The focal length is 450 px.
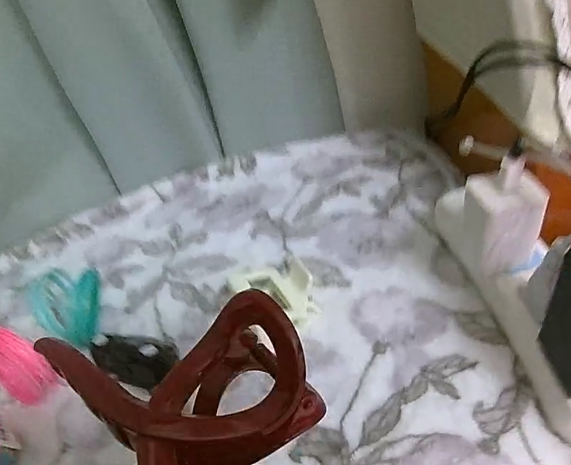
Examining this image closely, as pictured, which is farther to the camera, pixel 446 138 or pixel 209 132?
pixel 209 132

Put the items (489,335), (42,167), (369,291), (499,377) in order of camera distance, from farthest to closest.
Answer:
(42,167)
(369,291)
(489,335)
(499,377)

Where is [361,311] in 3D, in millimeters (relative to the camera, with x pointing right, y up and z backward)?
(48, -48, -277)

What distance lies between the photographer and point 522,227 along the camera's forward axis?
0.220m

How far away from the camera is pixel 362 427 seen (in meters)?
0.215

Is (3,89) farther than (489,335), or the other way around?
(3,89)

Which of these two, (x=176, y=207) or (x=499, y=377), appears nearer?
(x=499, y=377)

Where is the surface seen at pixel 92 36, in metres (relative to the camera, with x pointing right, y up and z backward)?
(-0.144, 0.173, -0.323)

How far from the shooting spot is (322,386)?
240 millimetres

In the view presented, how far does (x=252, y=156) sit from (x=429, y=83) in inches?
7.48

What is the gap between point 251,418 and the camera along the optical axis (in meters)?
0.104

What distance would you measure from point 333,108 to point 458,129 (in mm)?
145

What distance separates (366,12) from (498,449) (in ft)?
1.154

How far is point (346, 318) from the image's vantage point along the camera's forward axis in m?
0.275

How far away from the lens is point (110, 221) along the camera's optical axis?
17.23 inches

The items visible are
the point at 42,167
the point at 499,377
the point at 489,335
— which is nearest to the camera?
the point at 499,377

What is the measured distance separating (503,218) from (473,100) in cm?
12.4

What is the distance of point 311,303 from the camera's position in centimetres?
28.8

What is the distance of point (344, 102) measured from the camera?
1.450 ft

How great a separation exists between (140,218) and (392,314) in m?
0.271

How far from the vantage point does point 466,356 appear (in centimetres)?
23.5

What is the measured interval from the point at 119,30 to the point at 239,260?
216mm

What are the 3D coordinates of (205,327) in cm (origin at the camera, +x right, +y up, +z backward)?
(-5.4, -6.4, -29.5)
